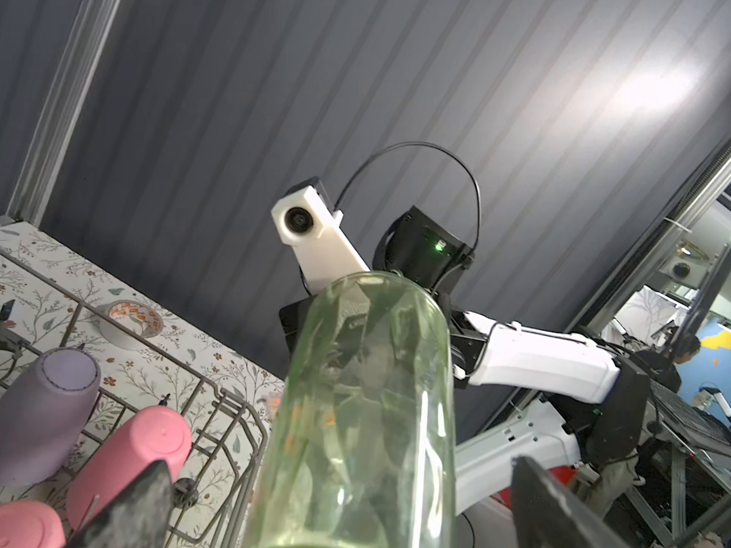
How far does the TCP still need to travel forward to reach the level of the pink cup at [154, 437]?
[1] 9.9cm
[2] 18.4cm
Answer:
[2] 18.4cm
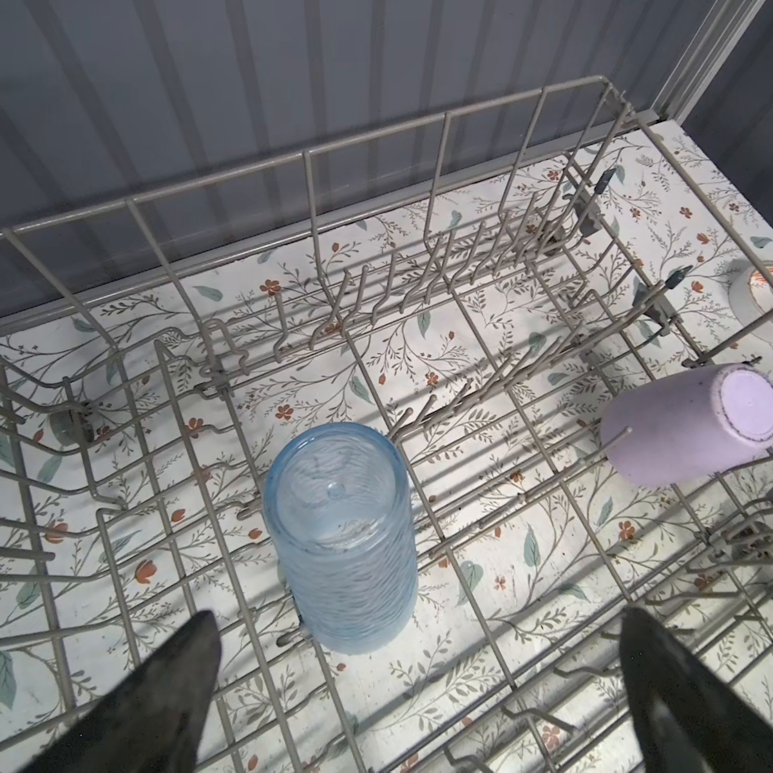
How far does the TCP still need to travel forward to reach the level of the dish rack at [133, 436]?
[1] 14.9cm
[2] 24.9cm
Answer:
[2] 24.9cm
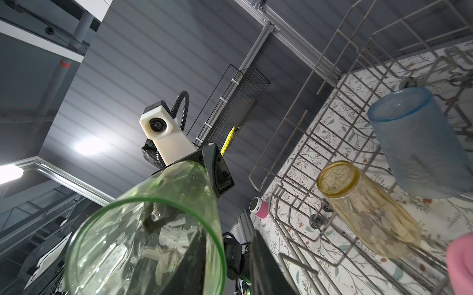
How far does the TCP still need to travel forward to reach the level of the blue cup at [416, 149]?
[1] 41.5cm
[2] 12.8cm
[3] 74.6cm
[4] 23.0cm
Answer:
[2] 12.8cm
